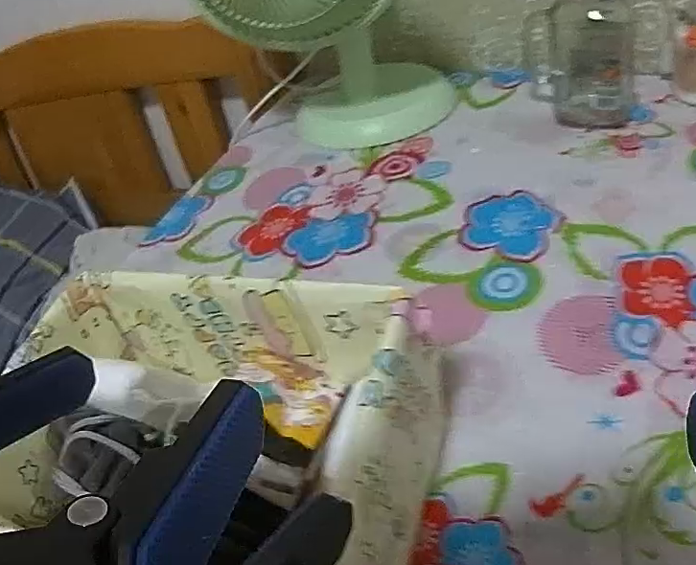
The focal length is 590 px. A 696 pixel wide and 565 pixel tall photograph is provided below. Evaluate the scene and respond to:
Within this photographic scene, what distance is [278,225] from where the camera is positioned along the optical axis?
1.589 ft

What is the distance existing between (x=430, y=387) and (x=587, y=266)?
0.168 metres

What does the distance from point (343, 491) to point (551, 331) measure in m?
0.196

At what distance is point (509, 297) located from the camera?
0.360 m

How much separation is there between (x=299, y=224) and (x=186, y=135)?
45.5cm

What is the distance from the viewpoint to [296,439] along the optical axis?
23.6 centimetres

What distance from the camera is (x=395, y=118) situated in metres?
0.544

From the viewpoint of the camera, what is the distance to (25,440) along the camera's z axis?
26.2 cm

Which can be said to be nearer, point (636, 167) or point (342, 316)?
point (342, 316)

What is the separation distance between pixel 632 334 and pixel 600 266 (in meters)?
0.063

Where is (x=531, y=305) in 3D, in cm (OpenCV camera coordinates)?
(11.2, 1.5, 35.1)

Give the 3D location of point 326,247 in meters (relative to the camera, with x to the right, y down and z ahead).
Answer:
(-0.016, -0.026, 0.446)

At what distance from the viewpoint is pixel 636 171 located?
42.7 centimetres

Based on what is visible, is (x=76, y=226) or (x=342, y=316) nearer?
(x=342, y=316)

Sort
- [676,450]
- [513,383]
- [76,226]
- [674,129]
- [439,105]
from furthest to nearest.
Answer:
[76,226] > [439,105] > [674,129] > [513,383] > [676,450]

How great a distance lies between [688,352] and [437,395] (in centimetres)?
14.8

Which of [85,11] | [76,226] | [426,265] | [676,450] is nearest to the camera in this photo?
[676,450]

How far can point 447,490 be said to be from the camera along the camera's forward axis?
273mm

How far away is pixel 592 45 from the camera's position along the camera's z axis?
43.6cm

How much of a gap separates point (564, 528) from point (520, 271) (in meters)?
0.182

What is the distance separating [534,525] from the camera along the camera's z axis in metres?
0.247

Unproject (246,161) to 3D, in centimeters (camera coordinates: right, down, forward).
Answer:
(-10.5, -12.0, 58.6)

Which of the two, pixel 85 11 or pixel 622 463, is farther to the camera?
pixel 85 11
